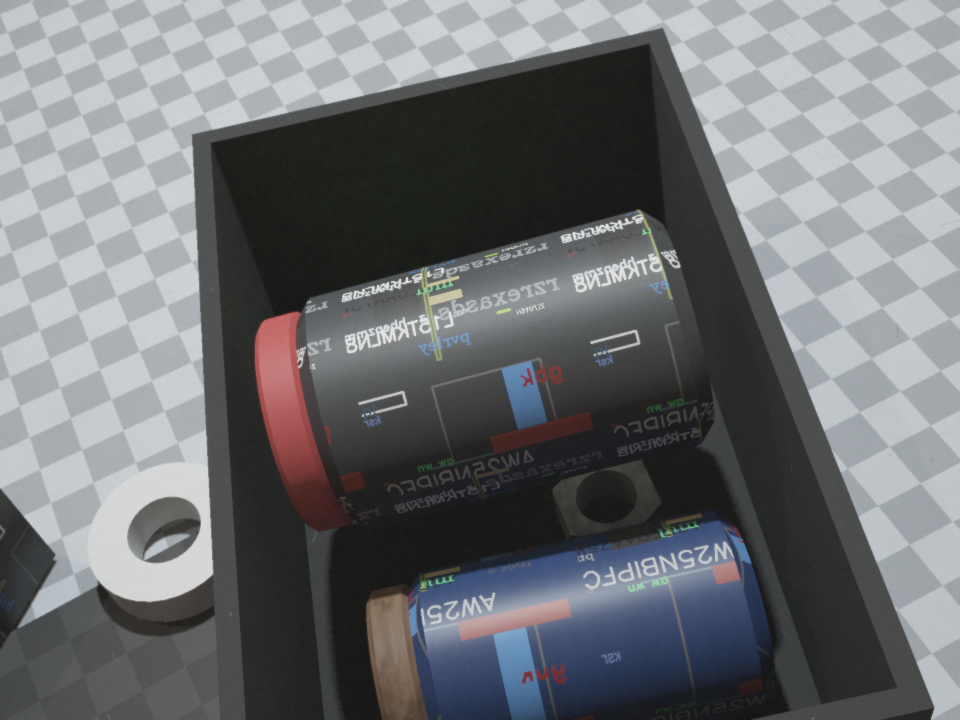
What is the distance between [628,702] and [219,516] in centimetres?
15.0

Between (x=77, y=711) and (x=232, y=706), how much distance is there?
169 millimetres

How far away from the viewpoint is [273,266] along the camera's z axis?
0.61 m

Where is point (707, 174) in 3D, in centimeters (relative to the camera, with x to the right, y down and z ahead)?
(8.5, -6.9, 49.5)

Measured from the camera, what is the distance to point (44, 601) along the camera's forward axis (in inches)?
22.41

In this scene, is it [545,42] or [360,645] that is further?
[545,42]

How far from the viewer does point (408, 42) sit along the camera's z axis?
75.5 centimetres

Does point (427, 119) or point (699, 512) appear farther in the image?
point (427, 119)

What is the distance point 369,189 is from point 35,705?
0.839ft

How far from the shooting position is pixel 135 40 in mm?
793

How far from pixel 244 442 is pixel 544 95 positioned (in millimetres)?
195

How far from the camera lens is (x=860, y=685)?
415 mm

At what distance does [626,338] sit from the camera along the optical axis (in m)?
0.43

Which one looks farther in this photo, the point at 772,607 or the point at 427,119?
the point at 427,119

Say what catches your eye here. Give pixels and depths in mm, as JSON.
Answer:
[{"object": "jar", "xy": [485, 375], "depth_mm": 433}]

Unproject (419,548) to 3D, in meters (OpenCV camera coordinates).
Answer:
(-0.025, 0.078, 0.552)

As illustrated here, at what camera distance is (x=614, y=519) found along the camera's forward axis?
1.793ft

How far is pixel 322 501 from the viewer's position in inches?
17.74
